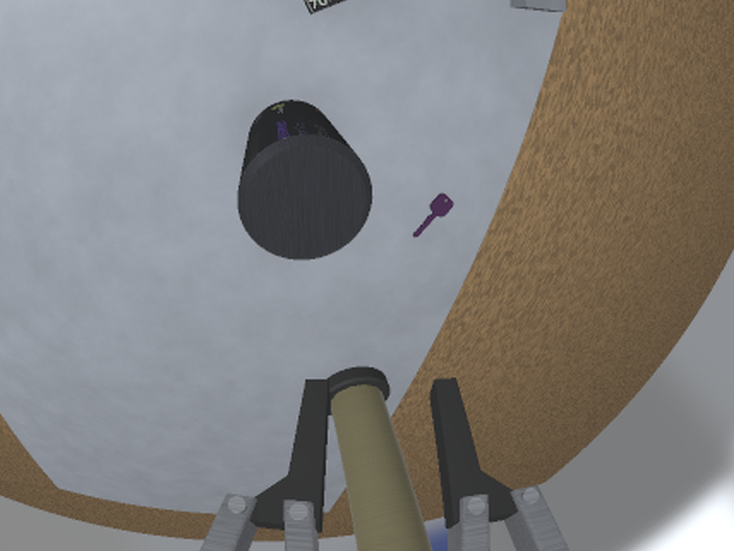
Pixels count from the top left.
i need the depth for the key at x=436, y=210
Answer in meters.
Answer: 0.328 m
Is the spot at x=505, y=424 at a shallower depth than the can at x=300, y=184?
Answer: No
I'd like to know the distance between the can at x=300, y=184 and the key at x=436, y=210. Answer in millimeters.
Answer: 195 mm
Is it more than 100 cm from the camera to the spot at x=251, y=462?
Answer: No
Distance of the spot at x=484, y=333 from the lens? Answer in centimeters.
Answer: 170.0 cm
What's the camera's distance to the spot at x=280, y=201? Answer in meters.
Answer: 0.161 m
